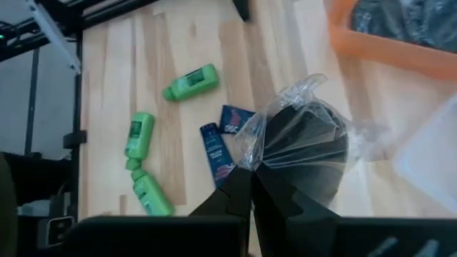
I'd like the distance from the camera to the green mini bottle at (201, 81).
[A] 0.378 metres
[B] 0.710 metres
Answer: [A] 0.378 metres
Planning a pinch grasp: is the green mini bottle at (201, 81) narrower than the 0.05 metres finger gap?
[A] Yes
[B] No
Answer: [A] Yes
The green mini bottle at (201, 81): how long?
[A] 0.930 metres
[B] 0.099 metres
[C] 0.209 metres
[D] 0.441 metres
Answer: [B] 0.099 metres
